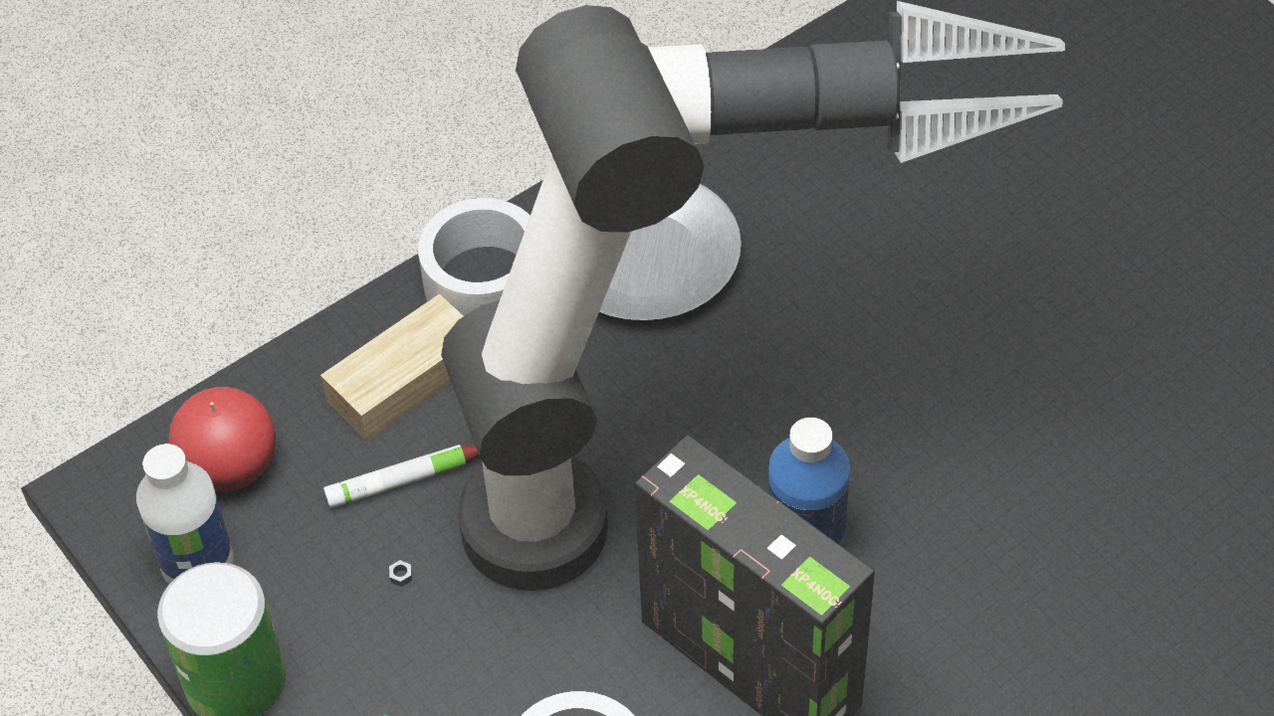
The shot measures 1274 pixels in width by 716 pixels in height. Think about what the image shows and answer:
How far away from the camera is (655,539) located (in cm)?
167.1

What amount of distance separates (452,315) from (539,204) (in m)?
0.382

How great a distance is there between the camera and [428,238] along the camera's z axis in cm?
194.7

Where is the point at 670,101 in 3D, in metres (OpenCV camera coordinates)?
(0.021, -0.158, 1.496)

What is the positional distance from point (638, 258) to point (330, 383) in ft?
0.919

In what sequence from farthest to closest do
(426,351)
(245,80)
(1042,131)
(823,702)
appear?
1. (245,80)
2. (1042,131)
3. (426,351)
4. (823,702)

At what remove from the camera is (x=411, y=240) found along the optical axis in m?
2.992

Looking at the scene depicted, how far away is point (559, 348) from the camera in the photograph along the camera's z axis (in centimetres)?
161.3

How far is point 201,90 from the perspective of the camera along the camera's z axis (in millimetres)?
3152

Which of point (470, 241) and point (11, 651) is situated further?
point (11, 651)

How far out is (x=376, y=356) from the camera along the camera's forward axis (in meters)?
1.894

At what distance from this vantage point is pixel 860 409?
1.894m

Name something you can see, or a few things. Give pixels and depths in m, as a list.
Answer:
- block [392, 370]: 1.886 m
- can [222, 640]: 1.659 m

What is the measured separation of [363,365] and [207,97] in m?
1.346

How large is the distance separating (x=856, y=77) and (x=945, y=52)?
0.067 m

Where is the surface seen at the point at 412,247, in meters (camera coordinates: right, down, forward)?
(-0.277, -0.137, 2.985)

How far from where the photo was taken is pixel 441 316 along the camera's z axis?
6.286 ft
